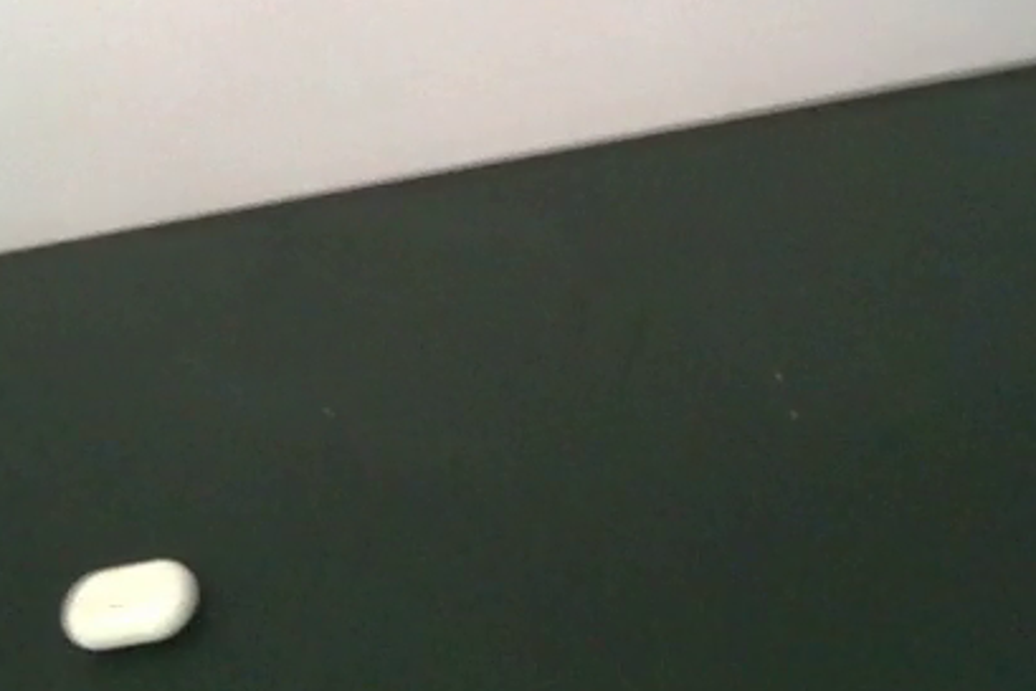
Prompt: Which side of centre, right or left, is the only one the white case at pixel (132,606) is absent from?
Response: Right

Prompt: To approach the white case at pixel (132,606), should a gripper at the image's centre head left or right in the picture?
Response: Left

